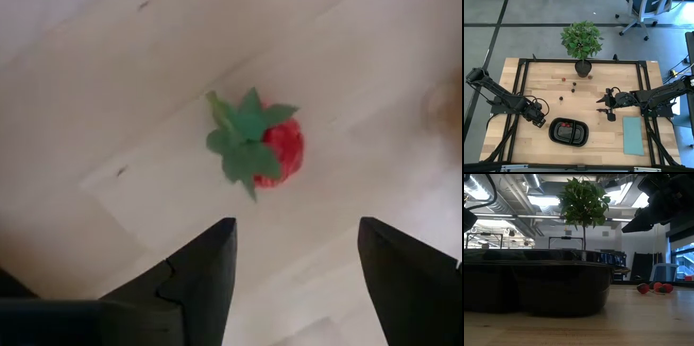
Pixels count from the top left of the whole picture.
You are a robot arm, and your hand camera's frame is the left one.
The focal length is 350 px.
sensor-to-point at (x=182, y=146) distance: 15 cm
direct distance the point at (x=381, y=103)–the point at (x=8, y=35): 14 cm
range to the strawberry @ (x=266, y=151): 11 cm
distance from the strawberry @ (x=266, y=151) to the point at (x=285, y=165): 1 cm
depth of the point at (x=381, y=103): 14 cm
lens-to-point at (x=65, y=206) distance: 15 cm
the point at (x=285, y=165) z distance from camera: 12 cm
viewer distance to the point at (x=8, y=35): 12 cm
